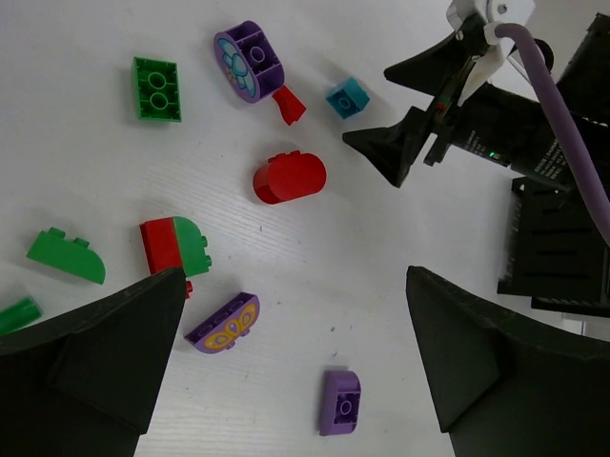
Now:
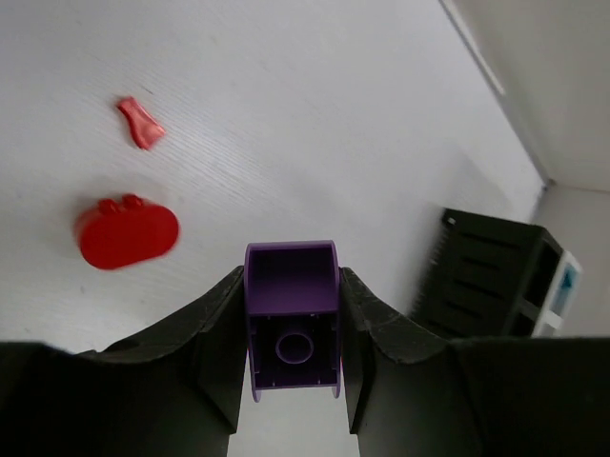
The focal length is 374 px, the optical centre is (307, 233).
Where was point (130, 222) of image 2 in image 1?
[295, 165]
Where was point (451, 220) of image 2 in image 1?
[522, 187]
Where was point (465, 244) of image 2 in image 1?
[542, 199]
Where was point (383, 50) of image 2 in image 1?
hidden
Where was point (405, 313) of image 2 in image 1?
[502, 277]
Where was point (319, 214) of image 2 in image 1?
[413, 179]
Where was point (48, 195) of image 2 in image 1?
[237, 156]
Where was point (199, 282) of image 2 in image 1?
[336, 229]
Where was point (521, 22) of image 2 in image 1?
[538, 16]
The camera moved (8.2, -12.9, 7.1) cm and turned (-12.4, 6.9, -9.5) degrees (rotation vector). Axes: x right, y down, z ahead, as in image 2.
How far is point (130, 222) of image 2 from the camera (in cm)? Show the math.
Match in image 1: (295, 165)
Lens distortion: small
With the camera's turn undone = (295, 165) rotated by (12.4, -6.9, 9.5) degrees = (267, 71)
Disparity in y = 71 - 222 = -151 px
Pixels from centre = 71 - 233 = -162 px
Depth = (focal length * move down - pixels from centre * move ahead) / disparity = (374 * (-12.9) - (-162) * 7.1) / (-151) = (-4824.6 - (-1150.2)) / (-151) = -3674.4 / (-151) = 24.3 cm
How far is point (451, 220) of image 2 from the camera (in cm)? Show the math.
Match in image 1: (522, 187)
Lens distortion: small
With the camera's turn undone = (522, 187) rotated by (12.4, -6.9, 9.5) degrees = (484, 140)
Disparity in y = 140 - 220 = -80 px
Pixels from centre = 140 - 233 = -93 px
Depth = (focal length * move down - pixels from centre * move ahead) / disparity = (374 * (-12.9) - (-93) * 7.1) / (-80) = (-4824.6 - (-660.3)) / (-80) = -4164.3 / (-80) = 52.1 cm
